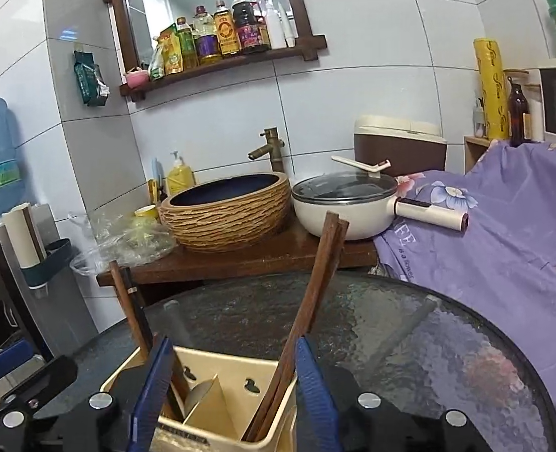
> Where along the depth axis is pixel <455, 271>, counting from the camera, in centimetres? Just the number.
59
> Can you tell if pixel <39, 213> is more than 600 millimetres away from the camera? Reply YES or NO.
YES
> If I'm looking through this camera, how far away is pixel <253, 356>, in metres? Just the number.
0.43
